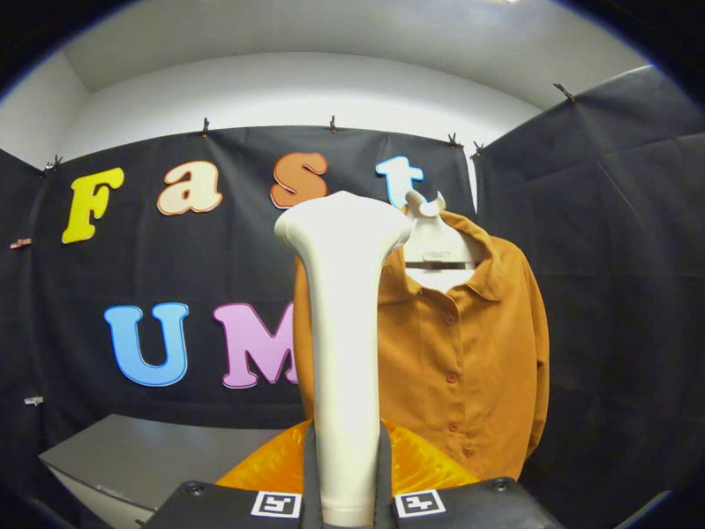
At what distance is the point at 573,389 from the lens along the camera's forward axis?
62.0cm

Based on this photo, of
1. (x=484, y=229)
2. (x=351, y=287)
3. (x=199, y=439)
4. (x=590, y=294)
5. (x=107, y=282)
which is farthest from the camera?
(x=484, y=229)

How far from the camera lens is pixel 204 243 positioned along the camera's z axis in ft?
2.837

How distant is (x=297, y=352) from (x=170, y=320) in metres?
0.642

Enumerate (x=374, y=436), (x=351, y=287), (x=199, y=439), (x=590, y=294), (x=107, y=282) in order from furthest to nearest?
(x=107, y=282) > (x=590, y=294) > (x=199, y=439) > (x=351, y=287) > (x=374, y=436)

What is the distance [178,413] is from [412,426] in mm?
805

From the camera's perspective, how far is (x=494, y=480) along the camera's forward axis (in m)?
0.055

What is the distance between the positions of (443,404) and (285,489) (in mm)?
389

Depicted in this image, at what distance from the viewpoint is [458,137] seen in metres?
1.319

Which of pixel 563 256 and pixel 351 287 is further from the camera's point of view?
pixel 563 256

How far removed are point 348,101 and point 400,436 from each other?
4.817ft

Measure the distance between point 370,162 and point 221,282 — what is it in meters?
0.769

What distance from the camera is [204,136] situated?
93.3 centimetres

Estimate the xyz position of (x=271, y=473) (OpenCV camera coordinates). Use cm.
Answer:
(-2.9, 8.2, 7.2)

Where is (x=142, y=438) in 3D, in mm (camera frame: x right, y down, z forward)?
(-431, 383, 359)

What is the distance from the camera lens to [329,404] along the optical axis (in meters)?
0.110

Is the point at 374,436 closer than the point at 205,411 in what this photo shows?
Yes

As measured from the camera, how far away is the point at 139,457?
0.942ft

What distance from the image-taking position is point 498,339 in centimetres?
41.9

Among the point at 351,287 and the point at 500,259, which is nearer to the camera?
the point at 351,287

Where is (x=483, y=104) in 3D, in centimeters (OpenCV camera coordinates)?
(83.0, -121.9, 145.9)

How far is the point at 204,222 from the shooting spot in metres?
0.878

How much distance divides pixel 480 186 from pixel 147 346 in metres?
1.565
